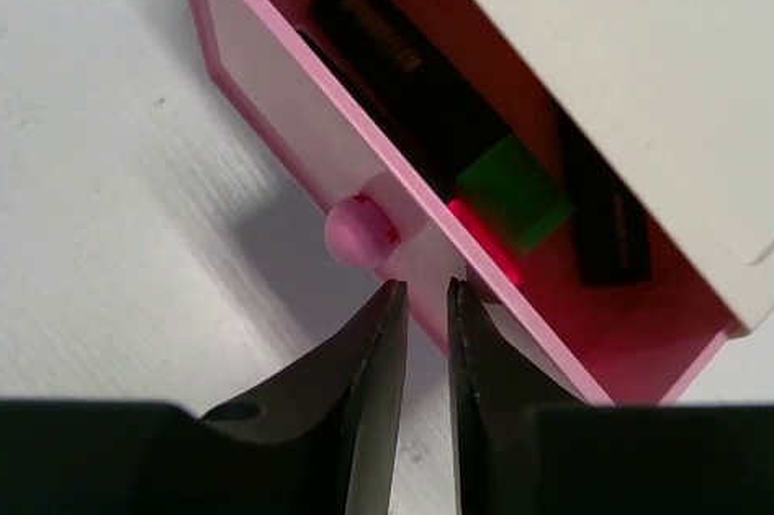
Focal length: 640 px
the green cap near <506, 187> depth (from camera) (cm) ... 20.3
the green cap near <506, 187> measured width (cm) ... 3.3
